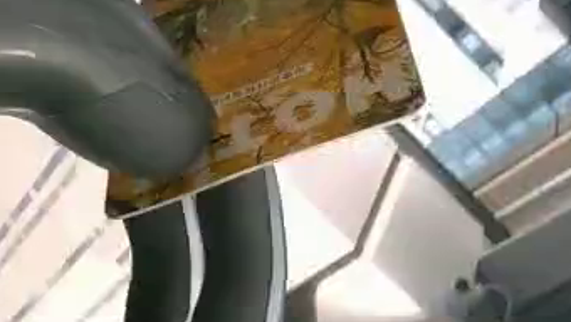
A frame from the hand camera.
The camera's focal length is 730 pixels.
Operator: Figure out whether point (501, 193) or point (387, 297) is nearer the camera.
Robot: point (387, 297)
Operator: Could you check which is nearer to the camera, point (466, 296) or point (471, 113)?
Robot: point (466, 296)
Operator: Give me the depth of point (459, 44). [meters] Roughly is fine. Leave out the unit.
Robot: 3.9
